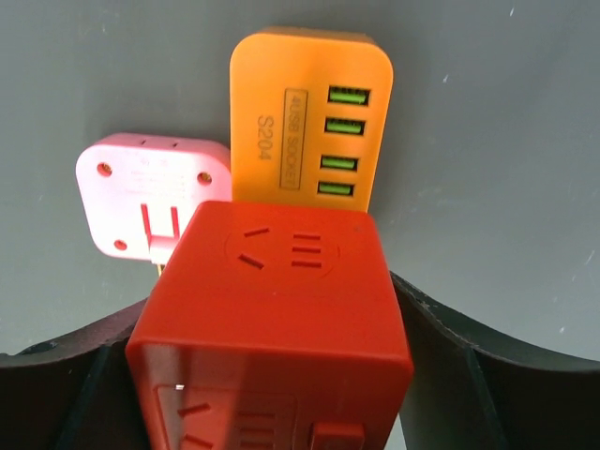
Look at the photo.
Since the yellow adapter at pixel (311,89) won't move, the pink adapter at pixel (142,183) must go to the right in the image to meet it.
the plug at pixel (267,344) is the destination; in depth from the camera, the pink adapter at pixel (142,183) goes closer
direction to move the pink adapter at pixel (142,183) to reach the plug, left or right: right
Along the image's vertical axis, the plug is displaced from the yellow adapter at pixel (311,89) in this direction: down.
